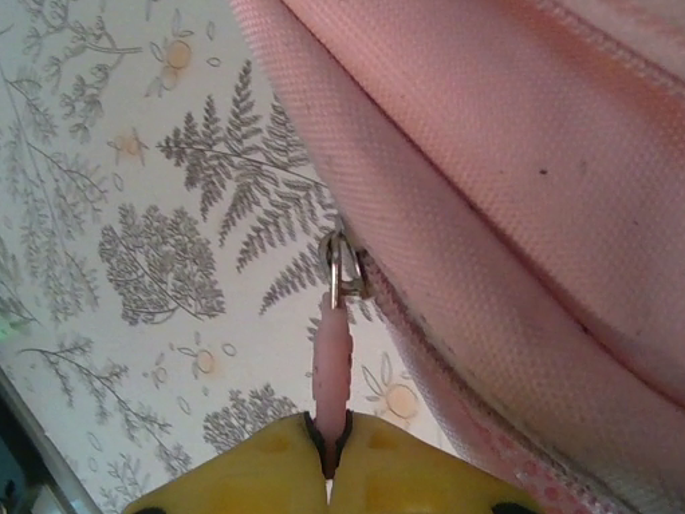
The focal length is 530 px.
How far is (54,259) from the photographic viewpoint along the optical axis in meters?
0.248

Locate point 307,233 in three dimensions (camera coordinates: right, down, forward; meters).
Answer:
(-0.012, -0.008, 0.178)

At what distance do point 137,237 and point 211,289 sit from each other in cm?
4.6

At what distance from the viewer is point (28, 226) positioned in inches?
10.11

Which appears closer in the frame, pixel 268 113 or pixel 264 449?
pixel 264 449

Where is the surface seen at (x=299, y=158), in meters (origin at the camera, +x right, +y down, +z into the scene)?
(-0.015, -0.034, 0.179)

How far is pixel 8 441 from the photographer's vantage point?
25.9cm

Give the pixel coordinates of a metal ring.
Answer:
(347, 271)

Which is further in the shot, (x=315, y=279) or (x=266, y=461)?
(x=315, y=279)

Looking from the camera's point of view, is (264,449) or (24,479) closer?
(264,449)

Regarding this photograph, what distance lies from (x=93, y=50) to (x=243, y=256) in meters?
0.125

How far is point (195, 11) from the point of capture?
19.8cm

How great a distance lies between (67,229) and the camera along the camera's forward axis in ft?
0.793

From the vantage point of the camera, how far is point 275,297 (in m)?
0.186

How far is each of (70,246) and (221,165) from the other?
0.100 m

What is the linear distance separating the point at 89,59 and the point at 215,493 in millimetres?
225

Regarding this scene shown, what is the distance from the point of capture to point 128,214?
0.726 ft

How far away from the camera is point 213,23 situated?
194mm
